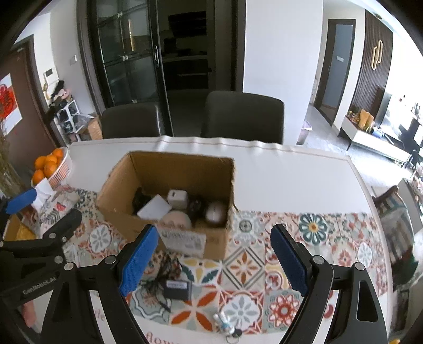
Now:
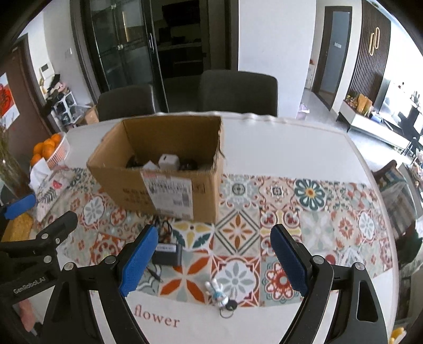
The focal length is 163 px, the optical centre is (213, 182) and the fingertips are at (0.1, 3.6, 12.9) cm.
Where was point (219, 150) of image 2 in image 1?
[233, 204]
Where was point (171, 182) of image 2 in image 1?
[185, 234]
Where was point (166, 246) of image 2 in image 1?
[177, 283]
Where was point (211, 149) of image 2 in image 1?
[223, 190]
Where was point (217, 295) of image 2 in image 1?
[225, 326]
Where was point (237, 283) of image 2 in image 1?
[242, 314]
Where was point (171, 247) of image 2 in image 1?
[182, 284]
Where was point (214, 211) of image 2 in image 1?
[223, 253]
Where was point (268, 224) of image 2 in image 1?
[272, 260]
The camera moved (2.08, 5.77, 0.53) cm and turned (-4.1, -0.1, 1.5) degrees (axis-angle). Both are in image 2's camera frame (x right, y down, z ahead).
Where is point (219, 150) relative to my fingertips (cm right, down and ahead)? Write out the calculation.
Same point in image 1: (233, 204)
Lens distortion: small
With the camera's turn undone = (233, 204) rotated by (4.1, 0.1, -1.5) degrees = (234, 192)
Disparity in y = 192 - 150 = 42 px
Pixels from centre = 192 - 182 = 10 px
Depth = (focal length * move down - pixels from centre * move ahead) / disparity = (163 * 5.77 - 10 * 0.53) / 42 = (940.51 - 5.3) / 42 = 935.21 / 42 = 22.3 cm
Right of the camera = (x - centre x) * depth / focal length = (219 - 213) * 22.3 / 163 = 0.8 cm
Down from the camera = (y - centre y) * depth / focal length = (150 - 182) * 22.3 / 163 = -4.4 cm
Offset = (right, down, depth) - fingertips = (0.8, -4.4, 22.3) - (0.1, 3.6, 12.9) = (0.7, -8.0, 9.4) cm
Between the fingers? no
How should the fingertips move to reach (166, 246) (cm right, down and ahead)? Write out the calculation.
Same point in image 1: (177, 283)
Lens distortion: too large to triangulate
Depth ~ 26.5 cm
Right of the camera ~ -8.3 cm
Down from the camera ~ 11.4 cm
Offset = (right, down, depth) - fingertips = (-8.3, 11.4, 26.5) - (0.1, 3.6, 12.9) = (-8.4, 7.8, 13.6) cm
Between the fingers? no
